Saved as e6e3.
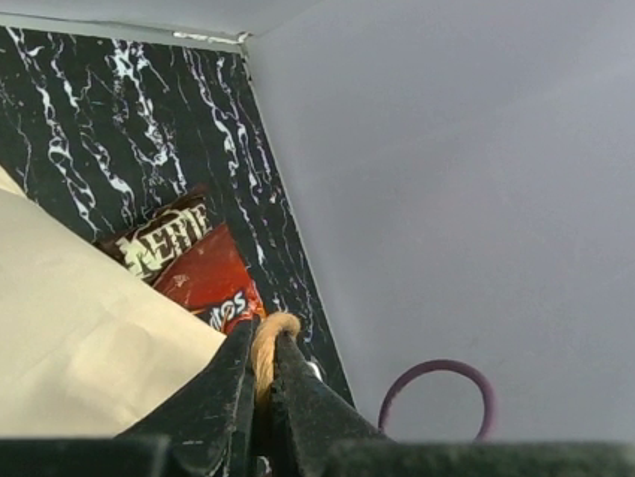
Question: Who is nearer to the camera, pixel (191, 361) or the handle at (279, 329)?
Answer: the handle at (279, 329)

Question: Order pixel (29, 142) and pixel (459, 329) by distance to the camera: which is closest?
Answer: pixel (29, 142)

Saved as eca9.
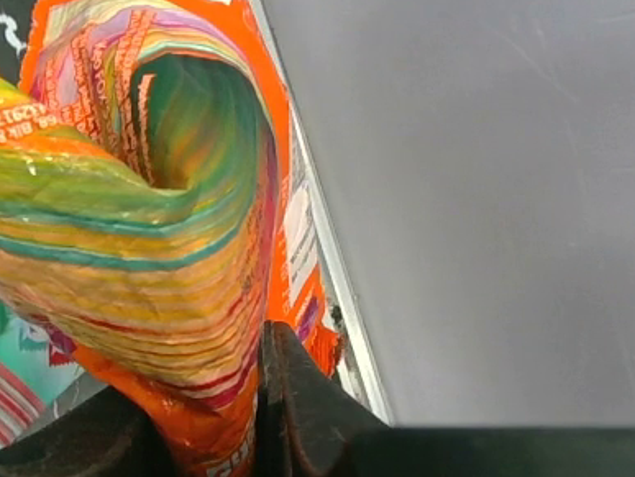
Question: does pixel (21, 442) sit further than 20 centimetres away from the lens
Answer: no

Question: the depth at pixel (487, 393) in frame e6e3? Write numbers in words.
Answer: eighty-five centimetres

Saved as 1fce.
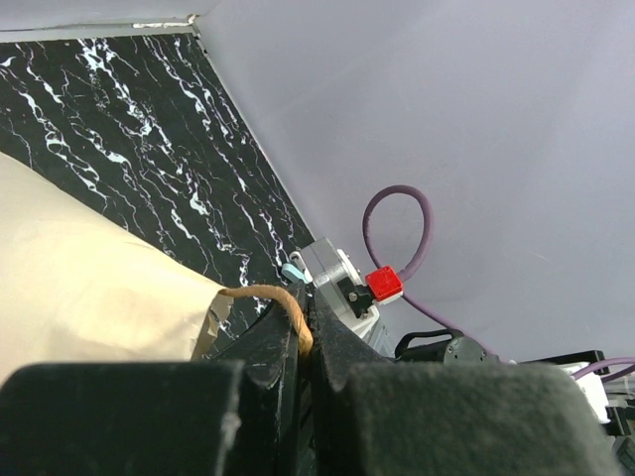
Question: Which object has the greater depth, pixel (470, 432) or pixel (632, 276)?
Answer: pixel (632, 276)

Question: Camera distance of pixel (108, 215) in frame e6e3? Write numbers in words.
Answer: sixty centimetres

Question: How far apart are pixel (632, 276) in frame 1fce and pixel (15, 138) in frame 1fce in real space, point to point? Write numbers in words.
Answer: ninety-six centimetres

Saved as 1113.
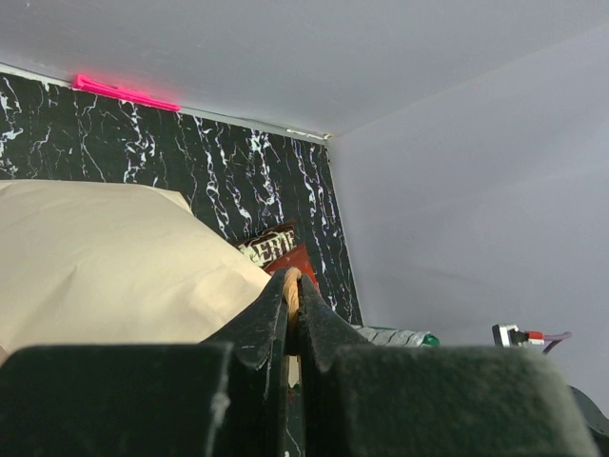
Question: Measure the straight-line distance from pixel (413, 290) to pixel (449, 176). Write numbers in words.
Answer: twenty-seven centimetres

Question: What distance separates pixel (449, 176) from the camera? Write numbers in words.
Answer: eighty-one centimetres

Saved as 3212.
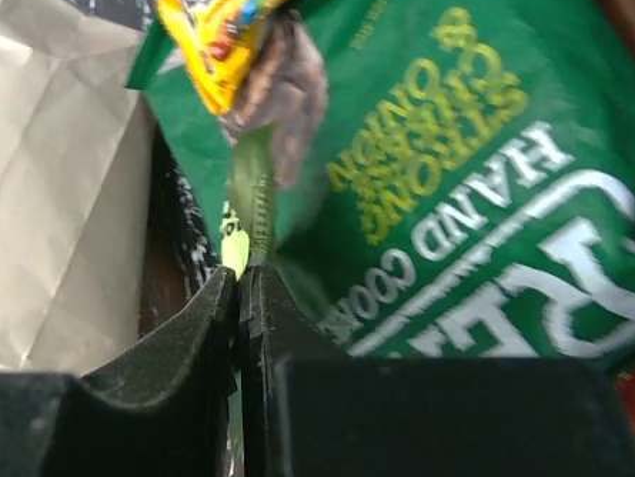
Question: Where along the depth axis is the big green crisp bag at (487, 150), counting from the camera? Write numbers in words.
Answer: fifteen centimetres

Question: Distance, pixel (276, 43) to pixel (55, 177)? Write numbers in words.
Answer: twenty-two centimetres

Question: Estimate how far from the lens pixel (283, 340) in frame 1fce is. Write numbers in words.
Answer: nine centimetres

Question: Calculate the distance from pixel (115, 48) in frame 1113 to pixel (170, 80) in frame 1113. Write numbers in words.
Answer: ten centimetres

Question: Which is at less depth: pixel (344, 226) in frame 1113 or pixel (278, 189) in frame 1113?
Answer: pixel (278, 189) in frame 1113

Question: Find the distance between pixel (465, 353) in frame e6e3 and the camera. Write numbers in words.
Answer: eighty-six centimetres

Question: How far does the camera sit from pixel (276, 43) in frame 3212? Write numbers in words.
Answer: twenty-two centimetres

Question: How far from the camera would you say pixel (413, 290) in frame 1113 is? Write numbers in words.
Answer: eighty-seven centimetres

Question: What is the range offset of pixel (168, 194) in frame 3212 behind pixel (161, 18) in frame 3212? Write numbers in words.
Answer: twenty centimetres

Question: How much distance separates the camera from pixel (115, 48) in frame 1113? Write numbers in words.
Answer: forty-seven centimetres

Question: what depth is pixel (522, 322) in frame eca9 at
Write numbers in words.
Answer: thirty-two centimetres

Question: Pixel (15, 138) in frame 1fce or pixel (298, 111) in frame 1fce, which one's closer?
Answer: pixel (15, 138) in frame 1fce

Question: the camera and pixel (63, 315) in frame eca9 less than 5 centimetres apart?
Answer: no

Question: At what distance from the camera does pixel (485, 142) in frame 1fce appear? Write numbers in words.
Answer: sixty-eight centimetres

